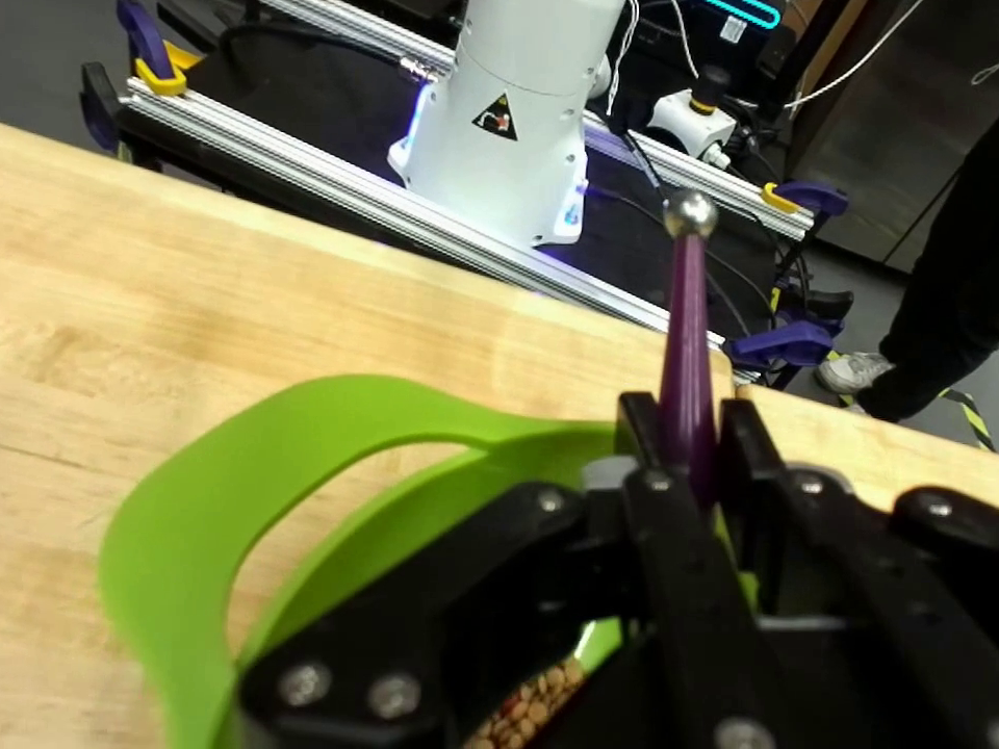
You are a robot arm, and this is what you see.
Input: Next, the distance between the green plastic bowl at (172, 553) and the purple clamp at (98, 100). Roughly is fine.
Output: The green plastic bowl at (172, 553) and the purple clamp at (98, 100) are 672mm apart.
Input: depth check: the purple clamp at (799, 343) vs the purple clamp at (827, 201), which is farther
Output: Seen from the camera, of the purple clamp at (799, 343) and the purple clamp at (827, 201) the further one is the purple clamp at (827, 201).
